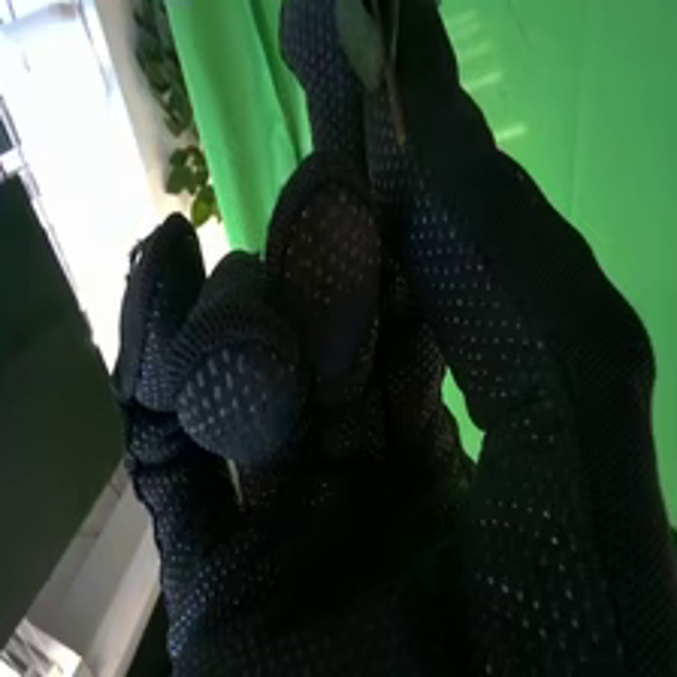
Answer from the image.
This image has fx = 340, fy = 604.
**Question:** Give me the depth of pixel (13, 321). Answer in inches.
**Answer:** Around 22.0 inches

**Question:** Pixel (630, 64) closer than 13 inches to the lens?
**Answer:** No

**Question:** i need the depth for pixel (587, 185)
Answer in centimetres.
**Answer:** Around 74.0 centimetres

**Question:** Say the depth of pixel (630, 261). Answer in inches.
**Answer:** Around 30.0 inches

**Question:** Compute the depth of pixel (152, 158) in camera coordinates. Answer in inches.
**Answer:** Around 116.7 inches

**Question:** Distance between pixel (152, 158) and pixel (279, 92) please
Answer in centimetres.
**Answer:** Around 257.3 centimetres

